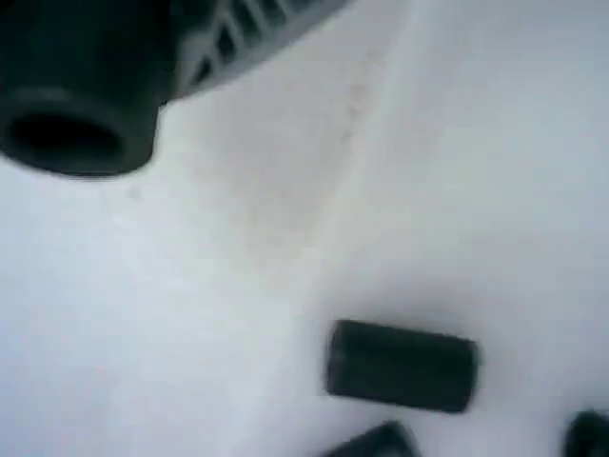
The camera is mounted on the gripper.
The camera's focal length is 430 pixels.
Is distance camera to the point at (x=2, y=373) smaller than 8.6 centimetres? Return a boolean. False
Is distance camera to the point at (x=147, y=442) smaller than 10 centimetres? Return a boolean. False
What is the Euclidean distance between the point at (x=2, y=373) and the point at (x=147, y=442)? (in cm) 6.8
